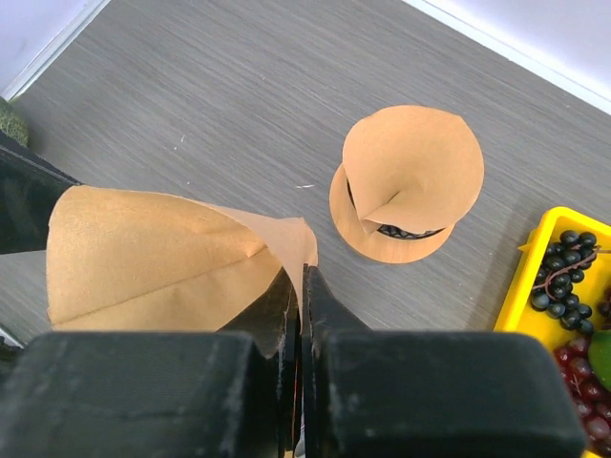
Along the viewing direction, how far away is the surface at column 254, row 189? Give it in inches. Roughly 20 in.
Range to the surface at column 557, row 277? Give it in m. Looks like 0.42 m.
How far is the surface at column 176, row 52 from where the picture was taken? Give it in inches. It's roughly 22 in from the lens.
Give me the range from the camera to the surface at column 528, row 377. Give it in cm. I'd say 3 cm.
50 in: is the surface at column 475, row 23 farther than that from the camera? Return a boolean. false
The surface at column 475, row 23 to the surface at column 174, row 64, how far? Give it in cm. Looks like 45 cm.
